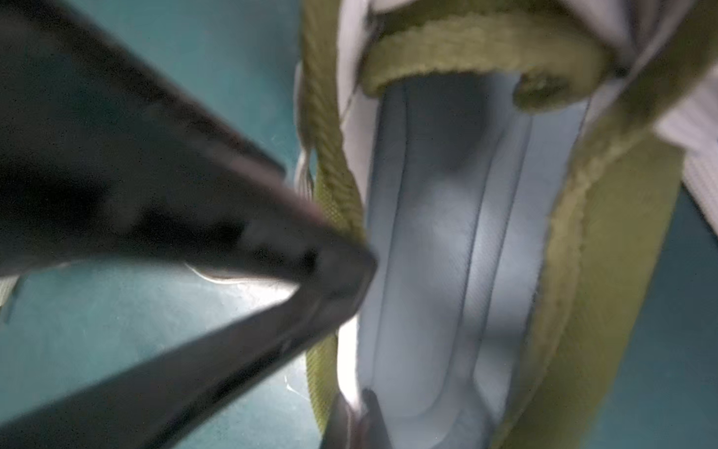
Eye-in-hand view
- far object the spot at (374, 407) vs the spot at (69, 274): the spot at (69, 274)
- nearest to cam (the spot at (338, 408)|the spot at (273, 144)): the spot at (338, 408)
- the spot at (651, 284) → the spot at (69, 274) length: 0.27 m
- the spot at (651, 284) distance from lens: 0.12 m
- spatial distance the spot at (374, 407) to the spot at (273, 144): 0.11 m
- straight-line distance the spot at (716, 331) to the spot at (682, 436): 0.04 m
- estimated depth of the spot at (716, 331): 0.12 m
